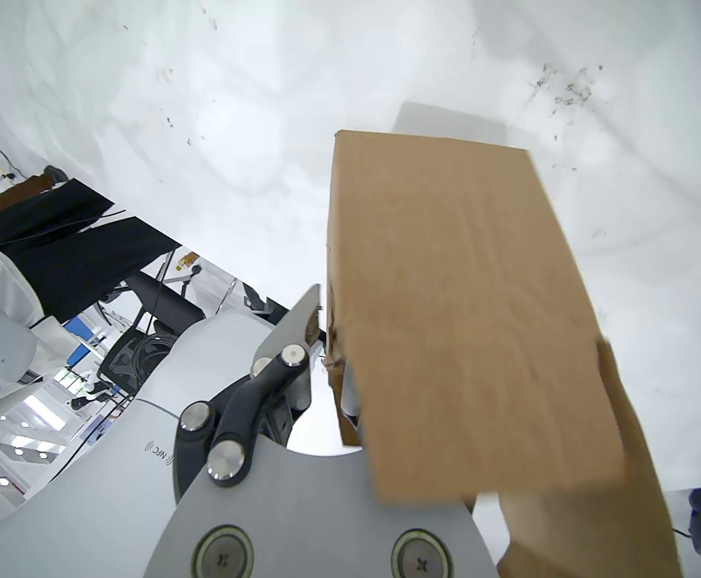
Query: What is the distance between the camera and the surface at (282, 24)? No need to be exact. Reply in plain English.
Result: From the lens, the surface at (282, 24) is about 13 cm away.
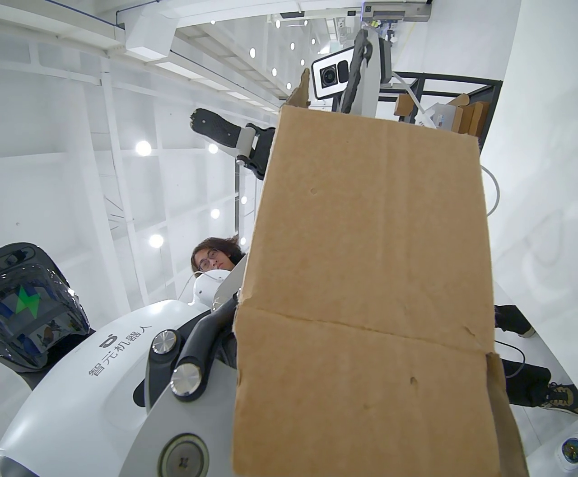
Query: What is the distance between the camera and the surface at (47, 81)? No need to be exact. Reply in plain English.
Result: From the lens, the surface at (47, 81) is about 176 cm away.
